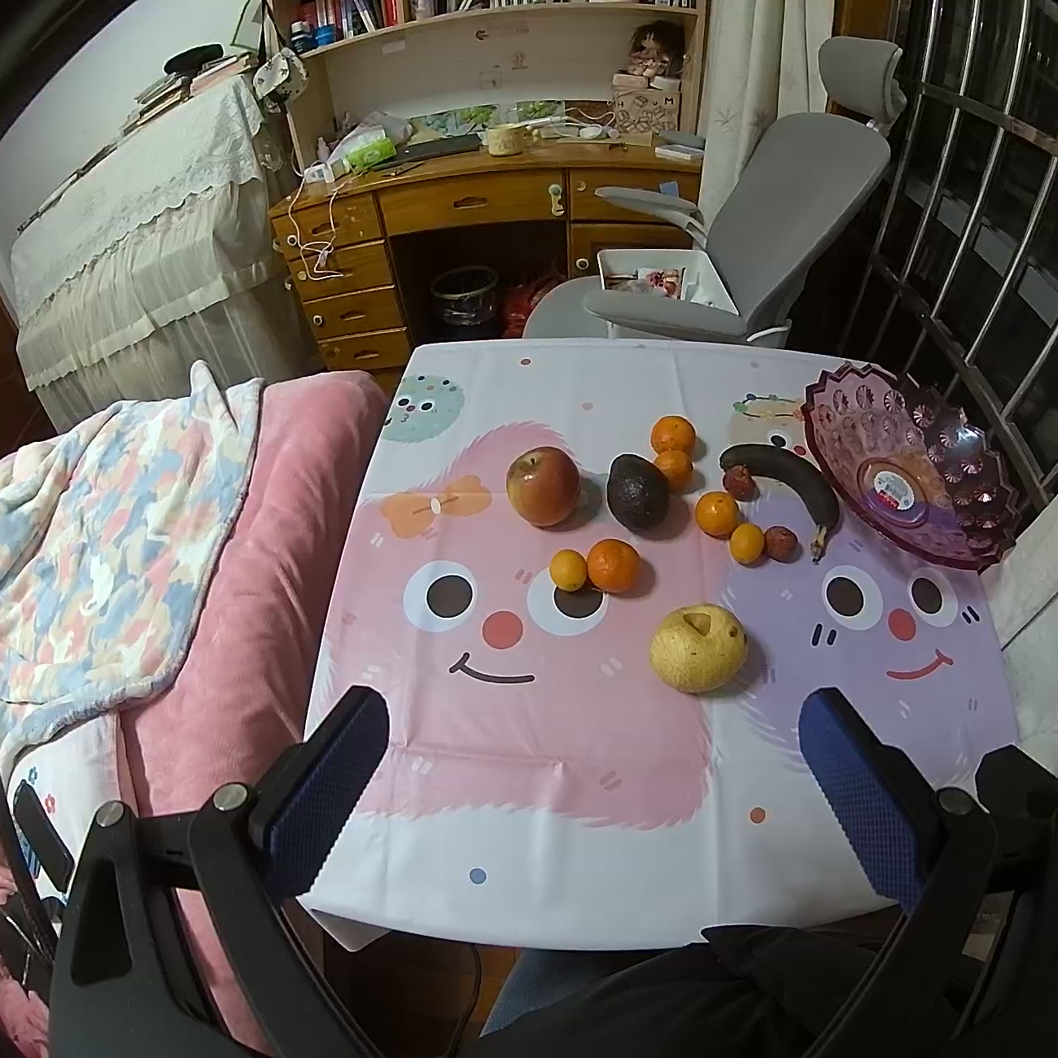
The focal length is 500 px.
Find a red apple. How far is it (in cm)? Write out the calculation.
Position in the image: (543, 484)
Edge pixels: (526, 451), (562, 522)
Span in pixels = sqrt((562 - 526)^2 + (522 - 451)^2) = 80 px
Real span: about 7.0 cm
Depth = focal length * real span / span in pixels = 500 * 7.0 / 80 = 43.8 cm
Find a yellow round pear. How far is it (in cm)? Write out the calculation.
Position in the image: (699, 649)
Edge pixels: (649, 649), (747, 649)
Span in pixels = 747 - 649 = 98 px
Real span: about 7.1 cm
Depth = focal length * real span / span in pixels = 500 * 7.1 / 98 = 36.2 cm
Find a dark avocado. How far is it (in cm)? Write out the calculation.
Position in the image: (636, 491)
Edge pixels: (609, 466), (663, 520)
Span in pixels = sqrt((663 - 609)^2 + (520 - 466)^2) = 76 px
Real span: about 6.6 cm
Depth = focal length * real span / span in pixels = 500 * 6.6 / 76 = 43.4 cm
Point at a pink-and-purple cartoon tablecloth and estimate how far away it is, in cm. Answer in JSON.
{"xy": [510, 749], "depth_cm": 35.5}
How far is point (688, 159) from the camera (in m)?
0.95
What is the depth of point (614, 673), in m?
0.39
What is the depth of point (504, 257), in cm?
150.0
